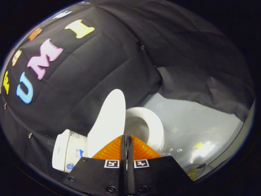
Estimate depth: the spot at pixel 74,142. 40.6 cm.
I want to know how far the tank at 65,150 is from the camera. 28.9 cm.
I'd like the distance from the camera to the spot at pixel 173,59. 62.8 cm.
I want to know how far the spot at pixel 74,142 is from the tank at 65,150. 11.7 cm.
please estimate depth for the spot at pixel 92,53 59.9 cm.
